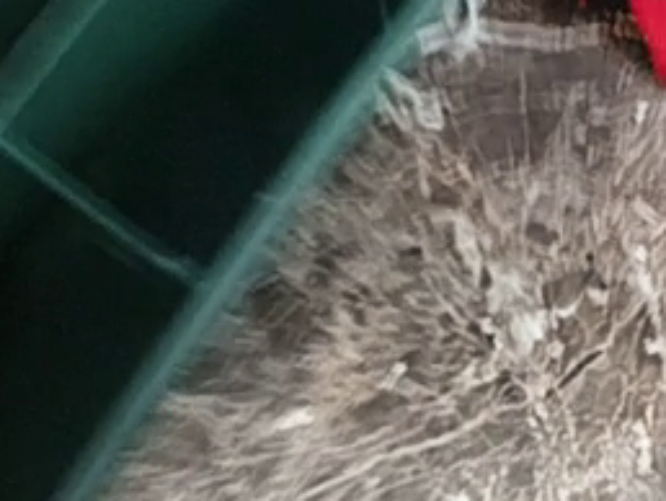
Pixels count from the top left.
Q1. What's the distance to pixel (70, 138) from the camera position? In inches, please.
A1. ~9.1 inches

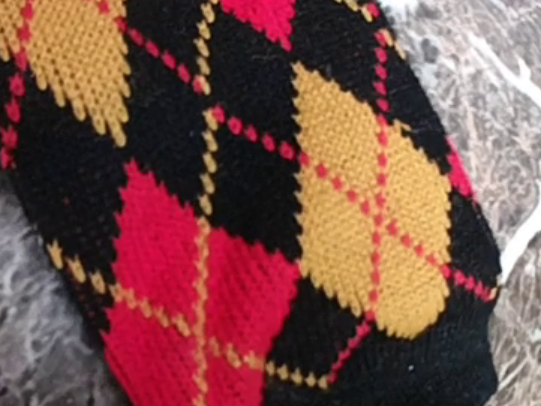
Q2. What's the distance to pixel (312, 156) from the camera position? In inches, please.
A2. ~3.4 inches

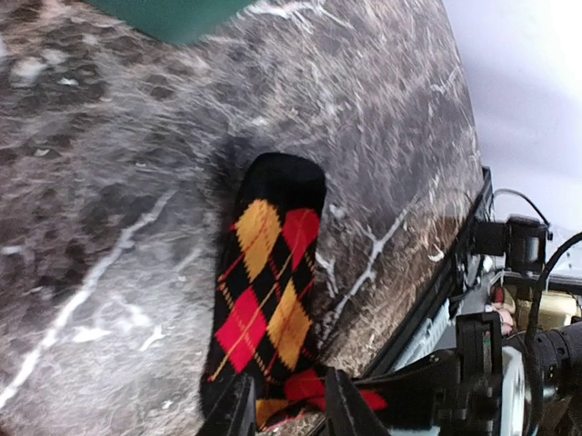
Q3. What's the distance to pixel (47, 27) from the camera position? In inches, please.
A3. ~4.0 inches

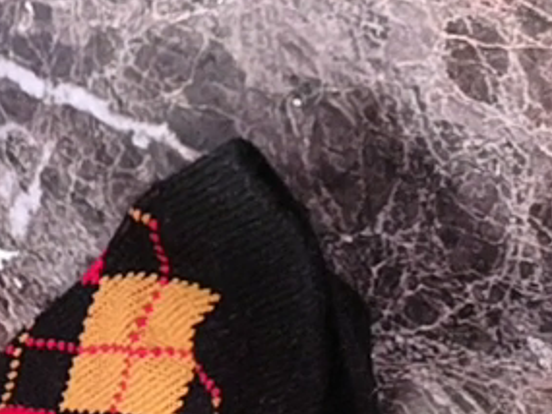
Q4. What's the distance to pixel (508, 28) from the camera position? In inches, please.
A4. ~5.5 inches

